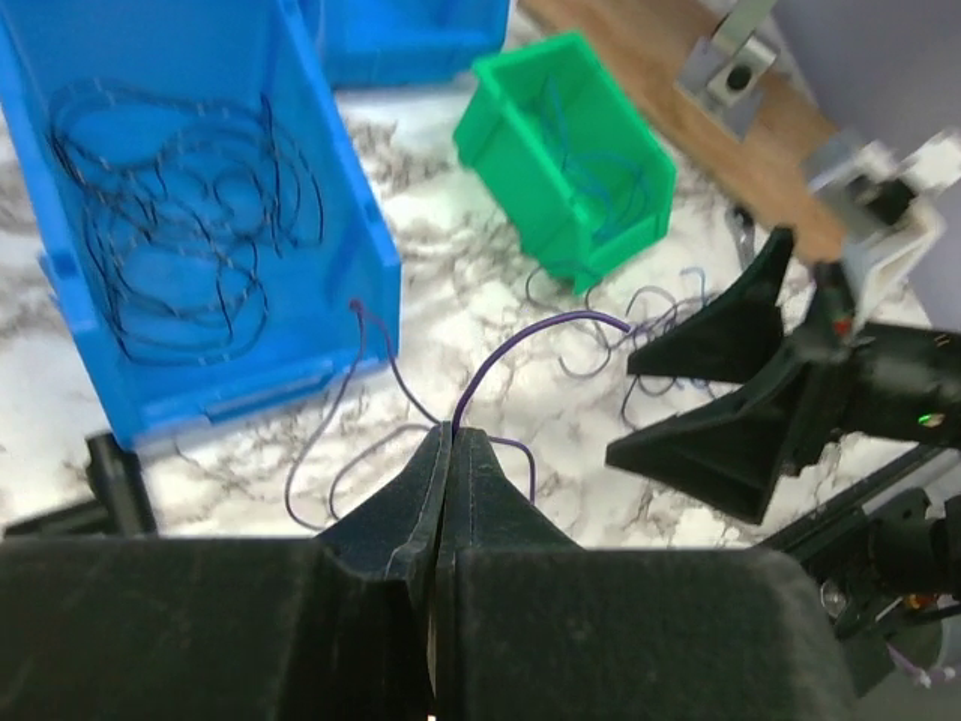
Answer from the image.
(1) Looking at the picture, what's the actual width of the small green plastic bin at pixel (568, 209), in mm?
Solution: 133 millimeters
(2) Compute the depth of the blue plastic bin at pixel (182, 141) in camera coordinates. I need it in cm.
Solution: 39.1 centimeters
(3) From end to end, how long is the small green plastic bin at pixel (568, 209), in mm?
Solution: 187 millimeters
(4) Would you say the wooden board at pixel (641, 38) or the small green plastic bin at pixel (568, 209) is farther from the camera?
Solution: The wooden board
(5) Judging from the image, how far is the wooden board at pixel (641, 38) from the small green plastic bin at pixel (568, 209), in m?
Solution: 0.329 meters
